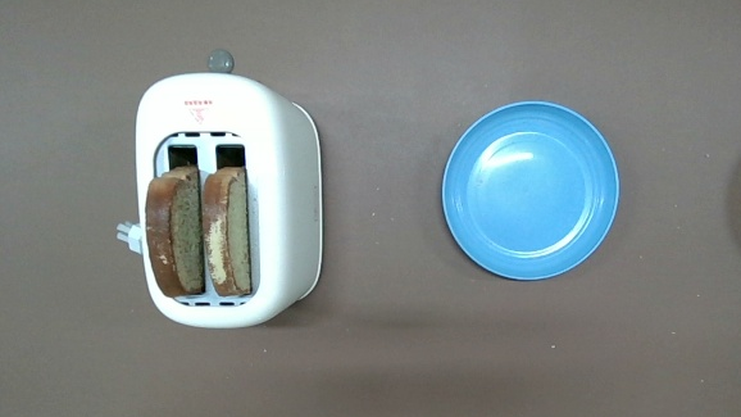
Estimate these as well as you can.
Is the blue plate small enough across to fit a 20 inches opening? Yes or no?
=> yes
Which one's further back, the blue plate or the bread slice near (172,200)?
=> the blue plate
